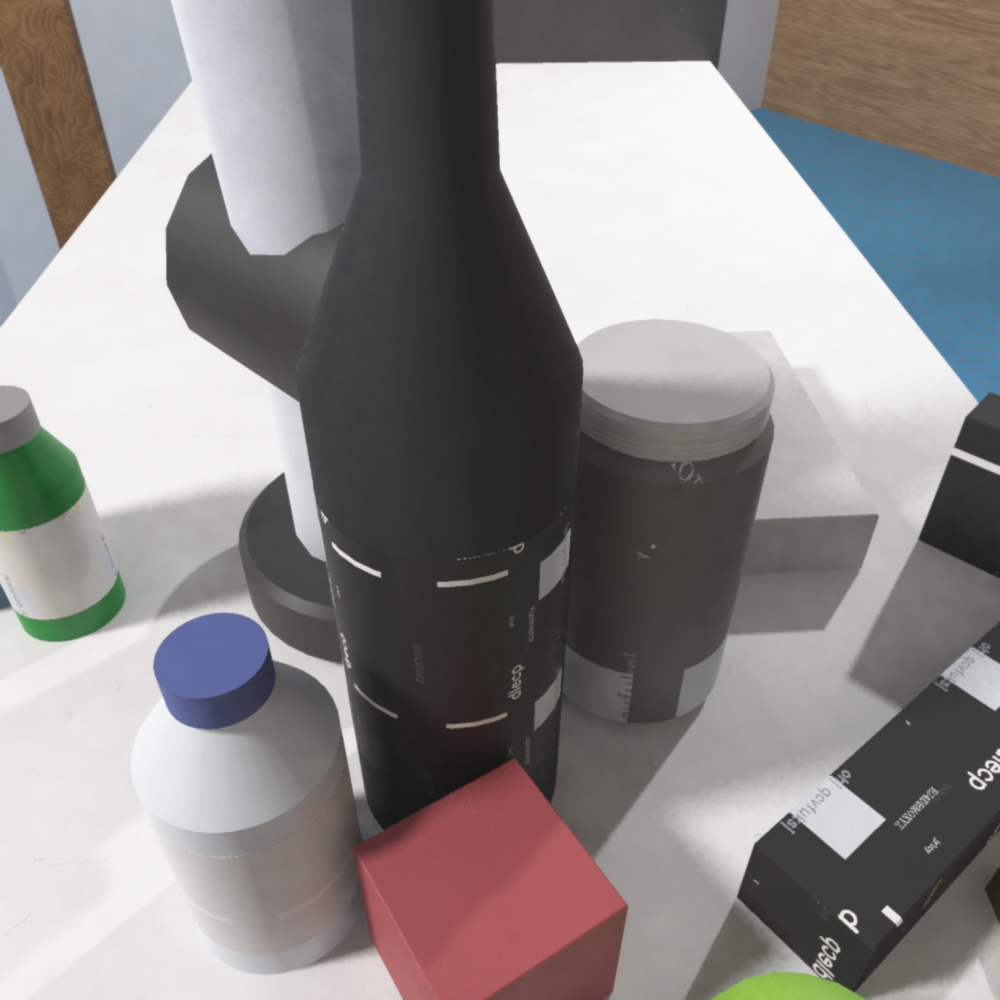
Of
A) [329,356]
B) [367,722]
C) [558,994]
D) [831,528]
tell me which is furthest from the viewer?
[831,528]

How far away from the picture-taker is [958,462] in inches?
16.94

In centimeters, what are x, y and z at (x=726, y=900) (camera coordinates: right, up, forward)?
(7.9, -14.0, 32.2)

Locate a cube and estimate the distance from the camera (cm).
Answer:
[490, 899], 26.2 cm

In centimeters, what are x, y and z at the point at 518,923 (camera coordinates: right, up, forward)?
(0.5, -11.8, 25.7)

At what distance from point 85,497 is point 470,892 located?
9.50 inches

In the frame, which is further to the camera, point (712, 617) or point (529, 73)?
point (529, 73)

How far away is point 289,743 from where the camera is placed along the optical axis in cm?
25.4

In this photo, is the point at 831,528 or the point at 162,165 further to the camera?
the point at 162,165

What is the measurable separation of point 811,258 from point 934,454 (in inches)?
10.09

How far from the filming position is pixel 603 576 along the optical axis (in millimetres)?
327

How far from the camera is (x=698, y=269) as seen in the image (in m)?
0.70

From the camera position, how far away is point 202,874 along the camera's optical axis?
263 millimetres

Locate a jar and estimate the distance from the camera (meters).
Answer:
[661,513], 0.301 meters

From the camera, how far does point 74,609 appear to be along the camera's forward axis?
1.331 feet

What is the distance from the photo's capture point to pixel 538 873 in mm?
268

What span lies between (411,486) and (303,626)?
0.19m

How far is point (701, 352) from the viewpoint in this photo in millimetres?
317

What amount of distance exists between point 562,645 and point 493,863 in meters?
0.07
